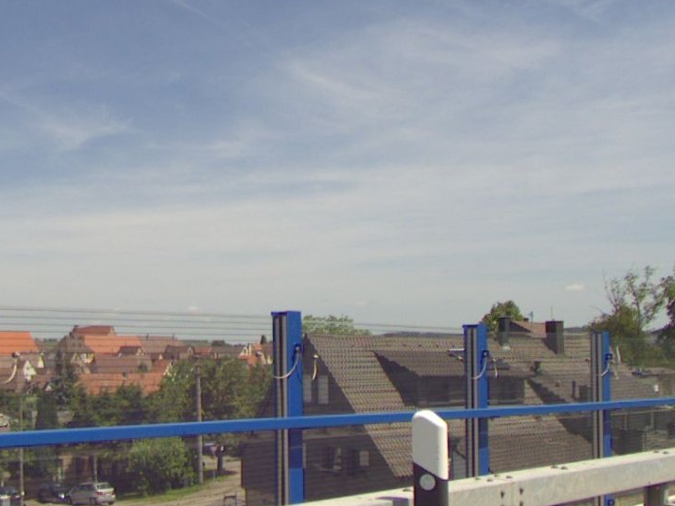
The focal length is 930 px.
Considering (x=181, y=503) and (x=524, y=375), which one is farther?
(x=181, y=503)

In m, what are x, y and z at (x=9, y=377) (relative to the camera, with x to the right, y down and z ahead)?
(-1.32, 0.48, 3.59)

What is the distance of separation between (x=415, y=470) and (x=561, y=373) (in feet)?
46.6

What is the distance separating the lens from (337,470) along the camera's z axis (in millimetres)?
39856

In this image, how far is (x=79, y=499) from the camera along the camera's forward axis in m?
62.6

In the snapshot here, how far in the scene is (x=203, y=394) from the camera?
235 ft

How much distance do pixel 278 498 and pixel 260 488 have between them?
4.29ft

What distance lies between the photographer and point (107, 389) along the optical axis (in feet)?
235

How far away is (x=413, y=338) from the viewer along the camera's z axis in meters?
44.7

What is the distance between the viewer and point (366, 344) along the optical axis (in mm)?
42367

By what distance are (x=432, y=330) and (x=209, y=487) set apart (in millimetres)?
28200

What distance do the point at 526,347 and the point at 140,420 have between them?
4639 centimetres

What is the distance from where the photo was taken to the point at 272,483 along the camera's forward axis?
139ft

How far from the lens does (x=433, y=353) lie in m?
43.7

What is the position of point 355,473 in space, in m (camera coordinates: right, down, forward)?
(0.75, 8.82, 38.87)

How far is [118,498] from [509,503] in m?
38.5

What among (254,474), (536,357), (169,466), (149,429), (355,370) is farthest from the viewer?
(169,466)

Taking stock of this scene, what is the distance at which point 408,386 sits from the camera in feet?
134

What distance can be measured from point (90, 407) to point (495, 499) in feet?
134

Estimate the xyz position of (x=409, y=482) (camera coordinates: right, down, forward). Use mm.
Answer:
(2756, 8574, 36787)

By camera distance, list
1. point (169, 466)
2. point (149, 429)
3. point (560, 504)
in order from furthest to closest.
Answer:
point (169, 466), point (560, 504), point (149, 429)

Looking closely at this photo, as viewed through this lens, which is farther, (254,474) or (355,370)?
(254,474)

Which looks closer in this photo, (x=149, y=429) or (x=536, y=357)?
(x=149, y=429)
